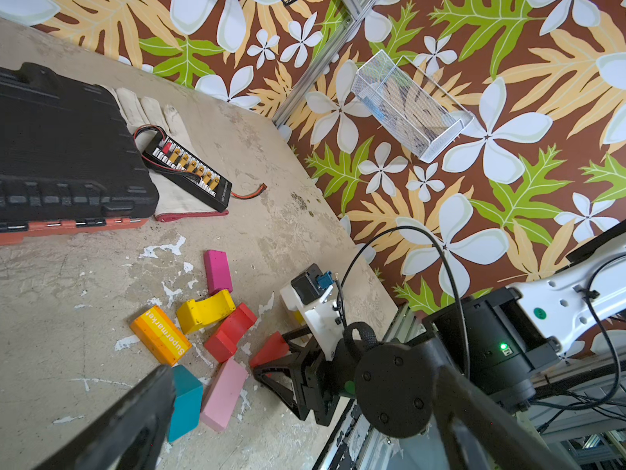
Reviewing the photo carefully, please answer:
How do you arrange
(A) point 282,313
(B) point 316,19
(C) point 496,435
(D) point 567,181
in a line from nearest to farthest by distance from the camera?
1. (C) point 496,435
2. (A) point 282,313
3. (D) point 567,181
4. (B) point 316,19

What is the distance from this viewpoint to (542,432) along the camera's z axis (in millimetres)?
703

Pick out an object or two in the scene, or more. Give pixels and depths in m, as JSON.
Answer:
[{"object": "yellow arch", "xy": [205, 310], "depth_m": 0.321}, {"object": "orange block", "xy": [160, 334], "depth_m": 0.266}, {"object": "magenta brick", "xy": [217, 270], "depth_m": 0.361}, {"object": "teal wedge", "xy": [183, 400], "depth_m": 0.238}, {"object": "pink brick", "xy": [224, 393], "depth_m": 0.279}, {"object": "red arch", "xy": [230, 331], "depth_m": 0.325}]

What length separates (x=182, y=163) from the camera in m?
0.403

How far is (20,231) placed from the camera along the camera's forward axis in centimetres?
21.6

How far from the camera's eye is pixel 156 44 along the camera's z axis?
53.5 cm

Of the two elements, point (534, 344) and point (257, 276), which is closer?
point (534, 344)

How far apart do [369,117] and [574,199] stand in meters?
0.529

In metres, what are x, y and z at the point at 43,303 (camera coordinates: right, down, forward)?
(-0.240, 0.057, 0.223)

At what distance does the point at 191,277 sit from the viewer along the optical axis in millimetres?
345

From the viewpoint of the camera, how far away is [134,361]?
0.249 meters

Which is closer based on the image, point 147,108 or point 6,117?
point 6,117

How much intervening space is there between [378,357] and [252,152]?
1.873 feet

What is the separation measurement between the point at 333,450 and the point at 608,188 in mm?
722

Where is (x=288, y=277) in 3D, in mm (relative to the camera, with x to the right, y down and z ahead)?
(-47, 74, 488)

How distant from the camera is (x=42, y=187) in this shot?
21.8 centimetres

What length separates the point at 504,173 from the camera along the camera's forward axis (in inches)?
25.73

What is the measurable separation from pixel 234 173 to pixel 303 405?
1.403 ft
